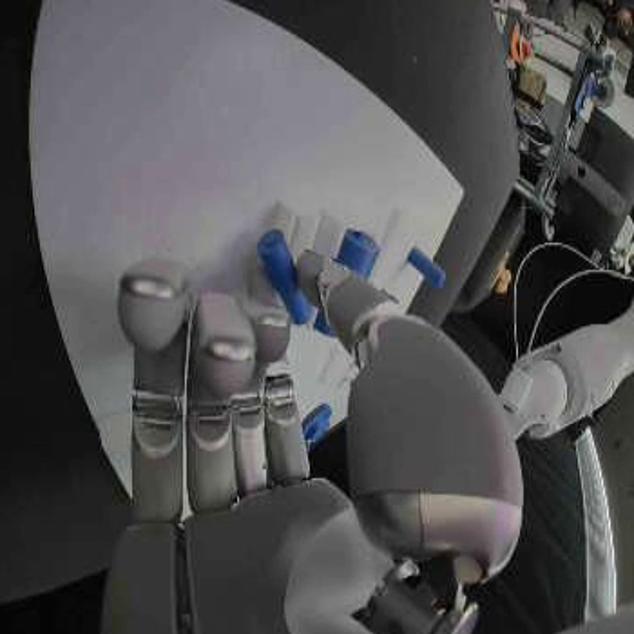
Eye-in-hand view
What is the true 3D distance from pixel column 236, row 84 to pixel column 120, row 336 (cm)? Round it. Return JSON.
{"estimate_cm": 11}
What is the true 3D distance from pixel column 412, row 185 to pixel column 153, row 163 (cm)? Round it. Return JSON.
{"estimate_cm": 19}
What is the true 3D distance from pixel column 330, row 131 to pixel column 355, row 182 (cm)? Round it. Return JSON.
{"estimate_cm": 4}
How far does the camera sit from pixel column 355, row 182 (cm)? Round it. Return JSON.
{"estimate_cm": 15}
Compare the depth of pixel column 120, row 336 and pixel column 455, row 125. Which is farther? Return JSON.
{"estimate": "pixel column 455, row 125"}
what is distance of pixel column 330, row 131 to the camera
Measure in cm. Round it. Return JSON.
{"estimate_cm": 12}
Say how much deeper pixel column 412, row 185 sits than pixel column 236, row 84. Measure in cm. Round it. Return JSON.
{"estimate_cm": 11}
